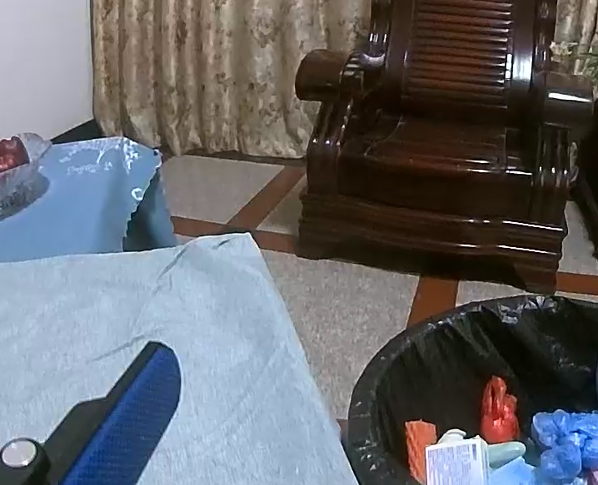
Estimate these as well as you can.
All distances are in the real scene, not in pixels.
Prompt: how far between pixel (512, 156) and pixel (302, 181)
Round it.
Response: 98 cm.

Prompt: Pixel (302, 181) — depth? Round it.
Response: 219 cm.

Prompt: how far pixel (3, 408) from pixel (456, 388)
Round it.
Response: 47 cm.

